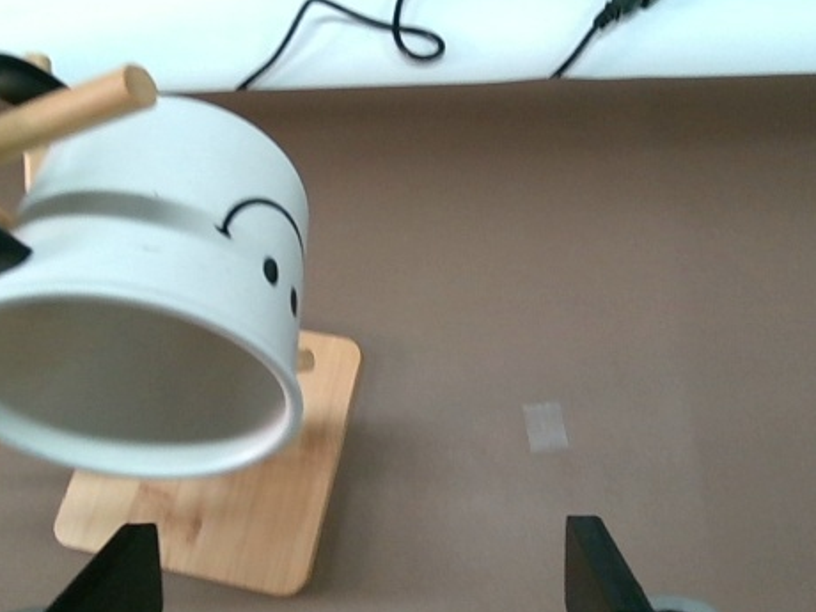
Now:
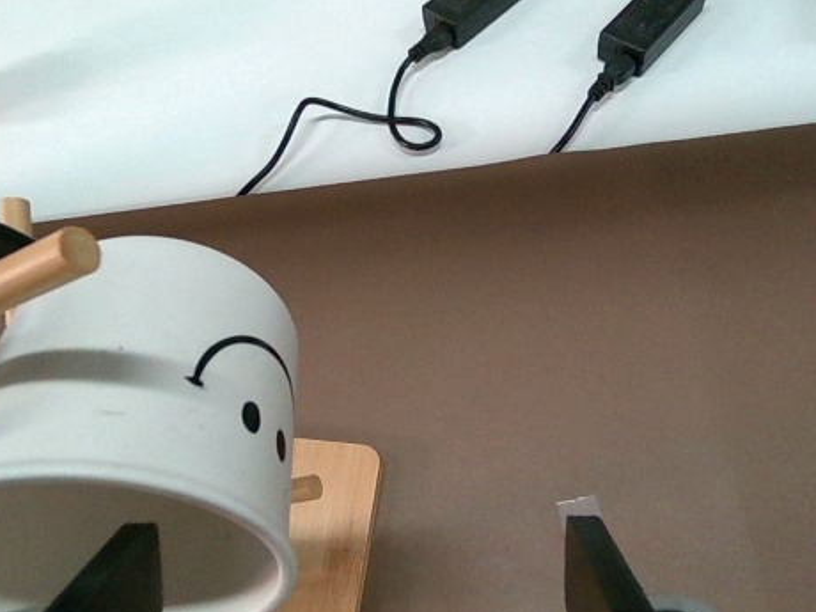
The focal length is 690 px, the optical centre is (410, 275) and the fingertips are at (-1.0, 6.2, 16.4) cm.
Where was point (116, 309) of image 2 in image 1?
[151, 159]
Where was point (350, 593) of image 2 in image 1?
[324, 472]
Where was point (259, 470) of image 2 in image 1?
[276, 316]
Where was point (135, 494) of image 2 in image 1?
[168, 319]
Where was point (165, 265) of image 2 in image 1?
[197, 125]
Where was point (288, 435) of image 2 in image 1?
[299, 295]
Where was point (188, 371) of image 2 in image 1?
[218, 221]
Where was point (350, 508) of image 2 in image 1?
[329, 396]
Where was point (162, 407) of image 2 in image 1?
[193, 249]
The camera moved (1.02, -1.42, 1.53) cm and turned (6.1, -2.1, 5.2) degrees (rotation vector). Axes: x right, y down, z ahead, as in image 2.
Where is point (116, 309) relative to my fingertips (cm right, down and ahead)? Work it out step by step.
In image 1: (151, 159)
Lens distortion: small
Without the rotation = (151, 159) rotated by (-6.1, 2.1, -5.2) degrees = (176, 257)
Shift in x = 176 − 116 = 60 px
Pixels from centre = 176 − 410 = -234 px
Depth = (focal length × move right − pixels from centre × move ahead) ÷ shift = (690 × 1.02 − (-234) × 1.53) ÷ 60 = (703.8 − (-358.02)) ÷ 60 = 1061.82 ÷ 60 = 17.7 cm
Right of the camera = (x − centre x) × depth ÷ focal length = (116 − 410) × 17.7 ÷ 690 = -7.5 cm
Down from the camera = (y − centre y) × depth ÷ focal length = (309 − 275) × 17.7 ÷ 690 = 0.9 cm
Offset = (right, down, depth) − fingertips = (-7.5, 0.9, 17.7) − (-1.0, 6.2, 16.4) = (-6.5, -5.3, 1.3) cm
If I closed now, would that point be between the fingertips? no
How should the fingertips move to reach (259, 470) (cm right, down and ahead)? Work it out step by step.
In image 1: (276, 316)
Lens distortion: small
Without the rotation = (276, 316) rotated by (-6.1, 2.1, -5.2) degrees = (308, 401)
Shift in y = 401 − 470 = -69 px
Pixels from centre = 401 − 275 = 126 px
Depth = (focal length × move down − pixels from centre × move ahead) ÷ shift = (690 × (-1.42) − 126 × 1.53) ÷ (-69) = (-979.8 − 192.78) ÷ (-69) = -1172.58 ÷ (-69) = 17.0 cm
Right of the camera = (x − centre x) × depth ÷ focal length = (259 − 410) × 17.0 ÷ 690 = -3.7 cm
Down from the camera = (y − centre y) × depth ÷ focal length = (470 − 275) × 17.0 ÷ 690 = 4.8 cm
Offset = (right, down, depth) − fingertips = (-3.7, 4.8, 17.0) − (-1.0, 6.2, 16.4) = (-2.7, -1.4, 0.6) cm
If I closed now, would that point be between the fingertips? maybe
